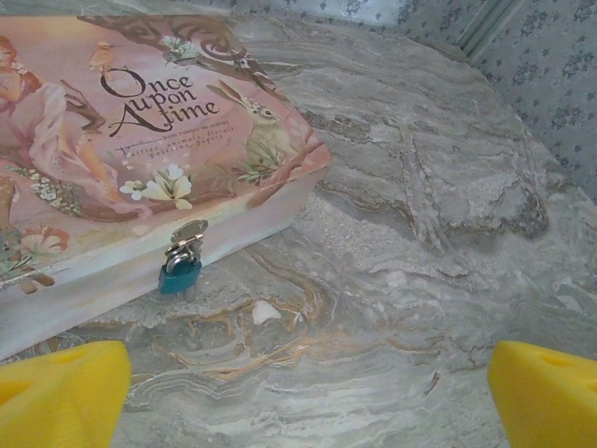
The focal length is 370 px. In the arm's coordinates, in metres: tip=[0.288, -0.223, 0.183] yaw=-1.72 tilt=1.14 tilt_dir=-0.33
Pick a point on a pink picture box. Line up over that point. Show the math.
Pink picture box: at (144, 125)
Spot straight below the gripper: (205, 442)
Gap right in the image ≈ -0.076 m
Gap up in the image ≈ 0.152 m
Image right, in the arm's axes = (cos(yaw), sin(yaw)) = (cos(-1.72), sin(-1.72)) = (-0.149, -0.989)
Image up, in the arm's axes = (-sin(yaw), cos(yaw)) = (0.989, -0.149)
Move = gap right × image right + gap up × image up = -0.076 × (-0.149, -0.989) + 0.152 × (0.989, -0.149) = (0.162, 0.053) m
Target = tip + move = (0.288, -0.223) + (0.162, 0.053) = (0.450, -0.170) m
Distance to move = √(0.162² + 0.053²) = 0.170 m
Lined up to begin with (within 0.02 m)? 0.170 ≥ 0.02, so no
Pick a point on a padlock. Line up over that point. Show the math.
Padlock: at (179, 274)
Spot straight below the gripper: (205, 442)
Gap right in the image ≈ -0.036 m
Gap up in the image ≈ 0.086 m
Image right, in the arm's axes = (cos(yaw), sin(yaw)) = (cos(-1.72), sin(-1.72)) = (-0.149, -0.989)
Image up, in the arm's axes = (-sin(yaw), cos(yaw)) = (0.989, -0.149)
Move = gap right × image right + gap up × image up = -0.036 × (-0.149, -0.989) + 0.086 × (0.989, -0.149) = (0.090, 0.023) m
Target = tip + move = (0.288, -0.223) + (0.090, 0.023) = (0.378, -0.200) m
Distance to move = √(0.090² + 0.023²) = 0.093 m
Lined up to begin with (within 0.02 m)? 0.093 ≥ 0.02, so no
